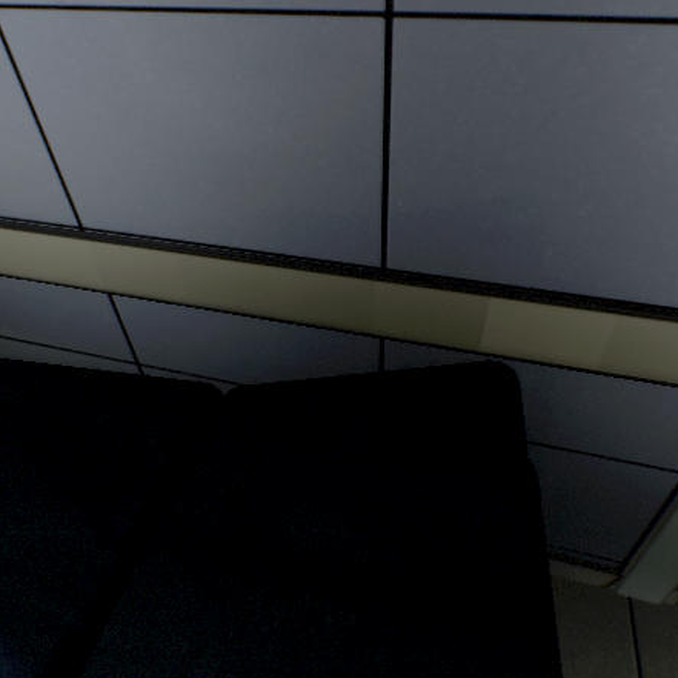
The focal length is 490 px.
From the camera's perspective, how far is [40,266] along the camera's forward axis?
1389 millimetres

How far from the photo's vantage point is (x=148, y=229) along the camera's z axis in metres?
1.26

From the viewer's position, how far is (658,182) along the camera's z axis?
2.76 ft

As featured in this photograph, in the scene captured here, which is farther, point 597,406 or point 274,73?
point 597,406

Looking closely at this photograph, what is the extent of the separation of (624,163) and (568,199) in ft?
0.34

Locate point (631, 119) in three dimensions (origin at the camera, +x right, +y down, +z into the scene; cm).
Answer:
(48, -36, 80)

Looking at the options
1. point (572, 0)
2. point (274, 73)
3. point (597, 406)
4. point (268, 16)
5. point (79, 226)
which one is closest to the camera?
point (572, 0)

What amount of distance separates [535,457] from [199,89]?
1233mm

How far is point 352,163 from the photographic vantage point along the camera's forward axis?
0.99 metres

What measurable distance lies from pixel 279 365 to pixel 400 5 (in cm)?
93

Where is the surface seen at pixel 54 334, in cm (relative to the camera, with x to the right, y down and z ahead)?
(-94, -2, 167)

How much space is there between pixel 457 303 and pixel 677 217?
426 millimetres

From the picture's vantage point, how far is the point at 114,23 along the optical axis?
37.7 inches

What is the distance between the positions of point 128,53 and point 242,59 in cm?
24

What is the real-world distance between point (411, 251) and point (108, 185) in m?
0.75

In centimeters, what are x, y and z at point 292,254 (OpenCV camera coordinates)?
(-11, -20, 117)

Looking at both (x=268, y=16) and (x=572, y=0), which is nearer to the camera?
(x=572, y=0)

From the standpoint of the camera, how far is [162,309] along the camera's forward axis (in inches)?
56.5

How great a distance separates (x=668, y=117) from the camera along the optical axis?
0.78 meters

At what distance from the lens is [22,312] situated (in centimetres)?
164

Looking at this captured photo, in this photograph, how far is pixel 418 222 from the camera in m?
1.02

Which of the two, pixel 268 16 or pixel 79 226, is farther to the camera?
pixel 79 226

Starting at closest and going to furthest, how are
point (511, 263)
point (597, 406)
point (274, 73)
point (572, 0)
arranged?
1. point (572, 0)
2. point (274, 73)
3. point (511, 263)
4. point (597, 406)
